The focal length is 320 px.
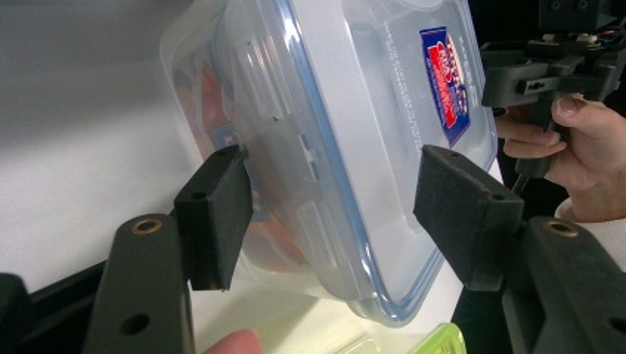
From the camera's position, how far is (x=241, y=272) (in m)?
0.136

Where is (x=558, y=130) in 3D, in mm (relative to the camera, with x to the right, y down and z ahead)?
(192, -37, 249)

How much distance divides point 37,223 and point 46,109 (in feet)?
0.108

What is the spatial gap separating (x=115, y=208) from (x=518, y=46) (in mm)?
285

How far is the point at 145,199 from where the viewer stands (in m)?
0.111

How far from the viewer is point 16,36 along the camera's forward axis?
0.297 ft

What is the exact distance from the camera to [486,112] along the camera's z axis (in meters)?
0.208

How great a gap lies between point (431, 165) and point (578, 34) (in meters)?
0.237

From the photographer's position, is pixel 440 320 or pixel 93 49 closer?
pixel 93 49

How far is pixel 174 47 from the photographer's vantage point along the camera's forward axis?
117mm

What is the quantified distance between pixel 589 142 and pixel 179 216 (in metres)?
0.289

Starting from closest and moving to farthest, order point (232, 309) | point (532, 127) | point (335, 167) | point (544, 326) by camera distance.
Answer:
point (544, 326)
point (335, 167)
point (232, 309)
point (532, 127)

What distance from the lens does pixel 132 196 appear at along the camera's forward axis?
0.108m

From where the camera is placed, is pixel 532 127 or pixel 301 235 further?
pixel 532 127

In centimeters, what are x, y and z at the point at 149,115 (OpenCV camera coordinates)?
(-5.9, -2.2, 11.5)

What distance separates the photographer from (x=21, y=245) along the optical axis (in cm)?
8.6

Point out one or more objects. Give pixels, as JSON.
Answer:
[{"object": "container", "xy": [355, 133]}]

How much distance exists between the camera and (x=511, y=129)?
25.0 centimetres
